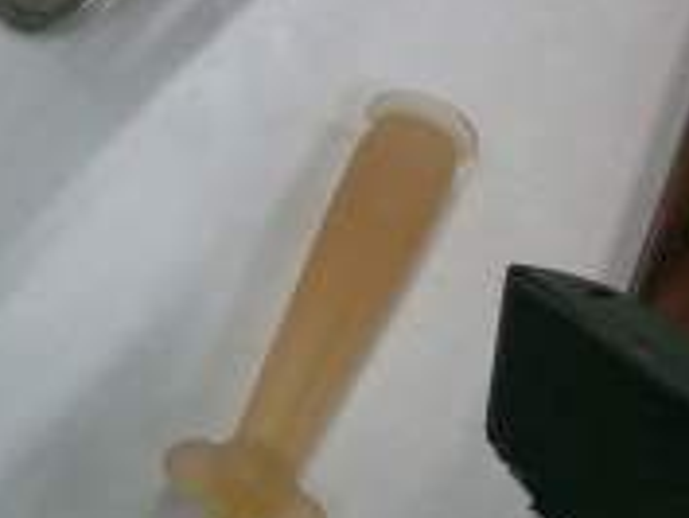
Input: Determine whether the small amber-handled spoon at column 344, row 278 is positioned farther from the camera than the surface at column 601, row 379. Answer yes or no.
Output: yes
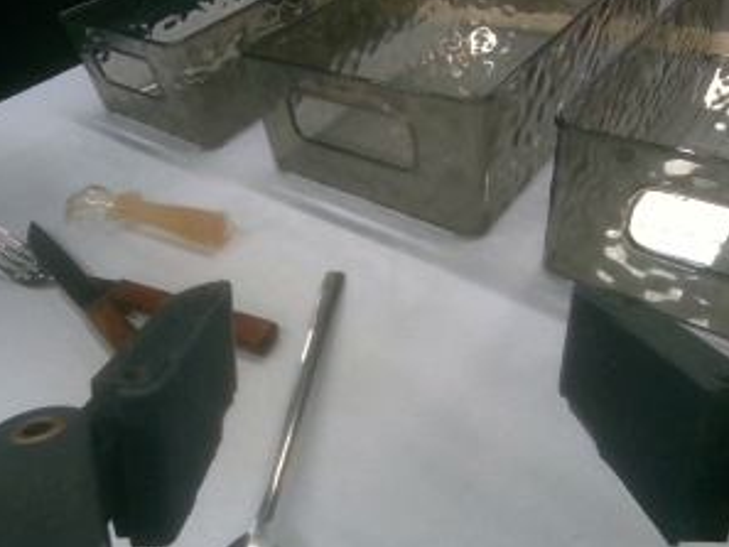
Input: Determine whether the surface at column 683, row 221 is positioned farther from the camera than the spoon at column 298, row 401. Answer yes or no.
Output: yes
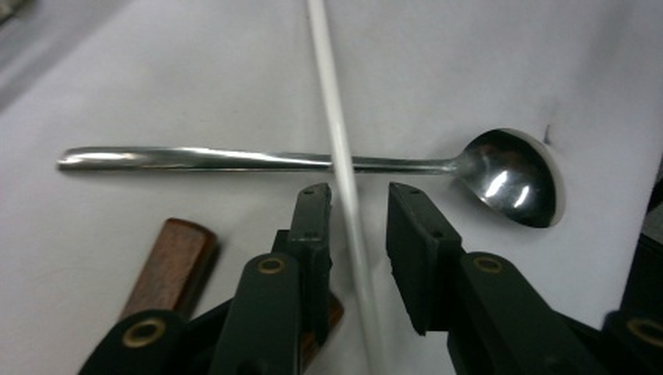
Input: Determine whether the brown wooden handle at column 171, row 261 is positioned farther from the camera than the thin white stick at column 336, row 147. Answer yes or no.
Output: no
